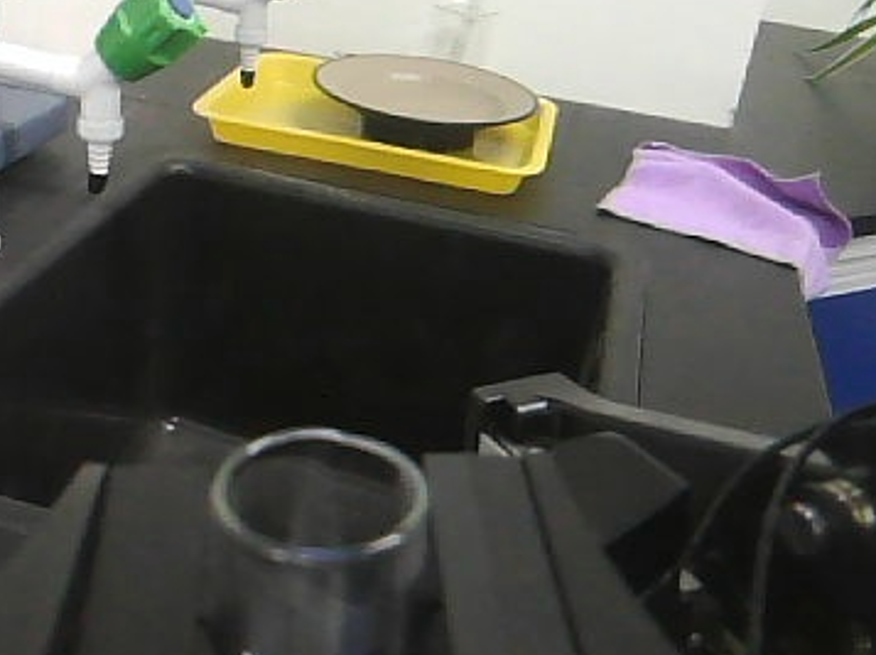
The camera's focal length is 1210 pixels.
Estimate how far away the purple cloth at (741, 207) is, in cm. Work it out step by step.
True size: about 20.6 cm
Endpoints: (631, 161), (841, 249)
Size in the image = sqrt((841 - 631)^2 + (249 - 161)^2) = 228 px
Depth = focal length * true size / size in the image = 1210 * 20.6 / 228 = 109.3 cm
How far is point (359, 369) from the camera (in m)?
1.075
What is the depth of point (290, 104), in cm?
122.8
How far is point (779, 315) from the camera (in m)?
0.934
